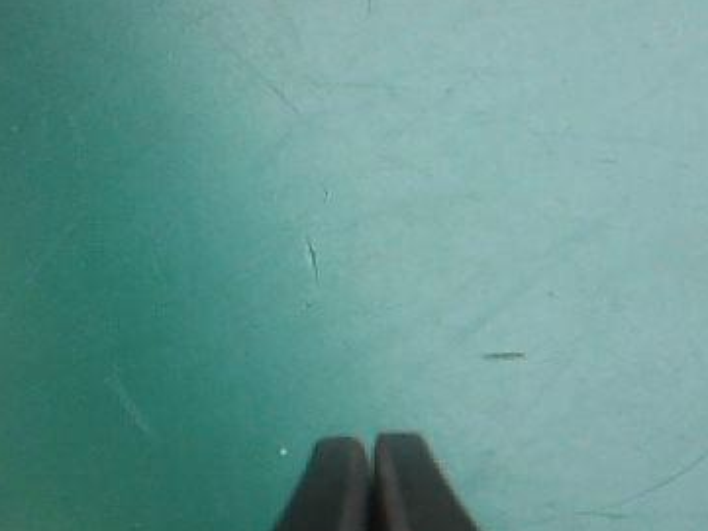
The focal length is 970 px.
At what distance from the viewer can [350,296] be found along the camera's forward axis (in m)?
0.23

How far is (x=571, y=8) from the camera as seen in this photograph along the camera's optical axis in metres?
0.24

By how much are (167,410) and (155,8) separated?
106mm

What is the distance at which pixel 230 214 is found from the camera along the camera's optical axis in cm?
23.4

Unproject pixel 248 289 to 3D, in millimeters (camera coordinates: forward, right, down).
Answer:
(227, -25, 6)

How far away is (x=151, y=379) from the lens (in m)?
0.22

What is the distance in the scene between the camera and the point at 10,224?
0.24 metres

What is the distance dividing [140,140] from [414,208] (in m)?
0.07

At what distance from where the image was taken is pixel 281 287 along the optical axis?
227mm

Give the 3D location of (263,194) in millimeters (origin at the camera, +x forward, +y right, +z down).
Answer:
(235, -22, -17)

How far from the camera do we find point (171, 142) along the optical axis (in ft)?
0.79

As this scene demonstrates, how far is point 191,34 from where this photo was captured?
0.25 metres

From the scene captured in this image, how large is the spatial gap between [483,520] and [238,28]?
0.14 m

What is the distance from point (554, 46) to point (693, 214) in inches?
2.13

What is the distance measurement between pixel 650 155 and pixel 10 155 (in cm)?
15.6

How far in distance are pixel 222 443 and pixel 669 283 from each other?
0.351 feet

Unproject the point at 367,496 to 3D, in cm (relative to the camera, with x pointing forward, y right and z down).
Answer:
(10.0, 0.1, 2.4)

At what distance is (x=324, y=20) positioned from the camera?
24.8 centimetres
